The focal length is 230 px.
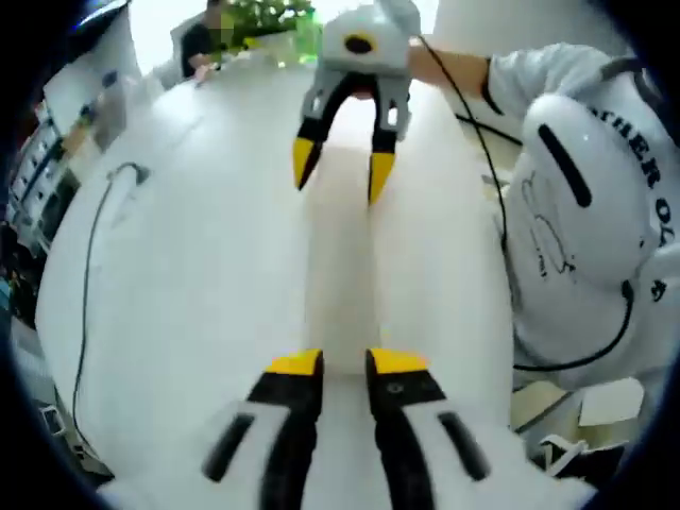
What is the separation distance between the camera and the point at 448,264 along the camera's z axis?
0.209 m

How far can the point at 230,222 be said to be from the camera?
0.226m

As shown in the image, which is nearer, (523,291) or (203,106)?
(523,291)

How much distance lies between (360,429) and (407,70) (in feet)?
1.015

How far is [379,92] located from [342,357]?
0.233 metres

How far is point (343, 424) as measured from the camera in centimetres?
13.7

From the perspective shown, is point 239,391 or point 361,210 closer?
point 239,391

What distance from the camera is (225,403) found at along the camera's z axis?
0.138m

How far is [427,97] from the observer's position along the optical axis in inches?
16.79

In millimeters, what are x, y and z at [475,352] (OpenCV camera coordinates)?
(118, 91, 165)

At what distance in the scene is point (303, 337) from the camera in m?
0.172

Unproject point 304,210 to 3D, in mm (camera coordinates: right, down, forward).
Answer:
(-46, -45, 235)

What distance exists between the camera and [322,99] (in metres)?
0.173

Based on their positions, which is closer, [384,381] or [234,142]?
[384,381]

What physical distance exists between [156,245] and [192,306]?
0.115 metres

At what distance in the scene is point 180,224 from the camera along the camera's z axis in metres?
0.224

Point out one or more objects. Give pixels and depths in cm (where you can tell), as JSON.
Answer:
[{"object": "white table", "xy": [191, 276], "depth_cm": 19.3}, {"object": "white hoodie", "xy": [542, 83]}]

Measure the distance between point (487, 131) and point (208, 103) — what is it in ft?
7.707
